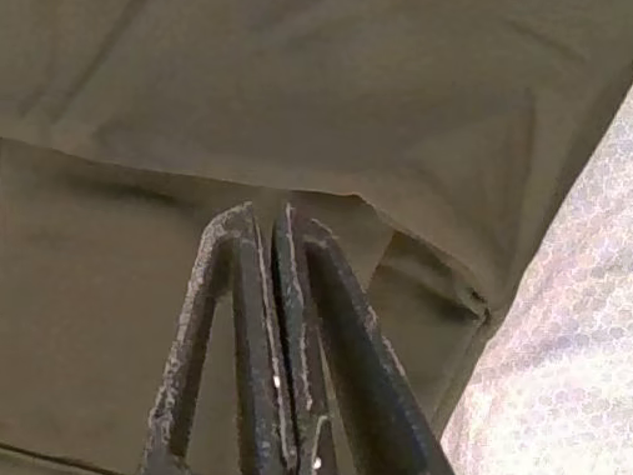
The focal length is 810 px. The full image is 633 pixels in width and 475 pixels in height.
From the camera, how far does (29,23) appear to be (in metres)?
0.29

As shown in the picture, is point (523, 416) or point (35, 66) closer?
point (35, 66)

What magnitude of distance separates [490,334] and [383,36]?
0.418 feet

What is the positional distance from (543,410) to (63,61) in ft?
0.87

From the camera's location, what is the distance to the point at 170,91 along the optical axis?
0.30 m

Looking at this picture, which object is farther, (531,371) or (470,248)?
(531,371)

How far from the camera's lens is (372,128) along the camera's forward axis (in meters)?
0.29

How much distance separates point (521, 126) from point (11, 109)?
18.8 centimetres

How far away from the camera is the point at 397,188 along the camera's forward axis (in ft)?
0.94

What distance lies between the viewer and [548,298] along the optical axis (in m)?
0.37

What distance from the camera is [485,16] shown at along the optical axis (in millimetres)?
297

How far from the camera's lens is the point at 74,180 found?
313 mm

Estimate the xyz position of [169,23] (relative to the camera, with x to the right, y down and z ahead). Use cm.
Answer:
(-5.6, -8.0, 29.9)

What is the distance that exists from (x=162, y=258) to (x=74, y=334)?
50 millimetres

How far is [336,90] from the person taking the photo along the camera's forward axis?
0.978 feet

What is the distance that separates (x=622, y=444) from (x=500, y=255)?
0.15m

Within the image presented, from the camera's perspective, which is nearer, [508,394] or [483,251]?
[483,251]

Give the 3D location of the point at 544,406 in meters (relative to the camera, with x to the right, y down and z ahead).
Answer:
(0.103, 0.078, 0.388)

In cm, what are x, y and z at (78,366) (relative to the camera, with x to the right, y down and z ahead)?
(-10.1, 5.4, 32.7)

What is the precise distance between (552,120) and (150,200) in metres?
0.15

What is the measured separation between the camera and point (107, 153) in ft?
0.97
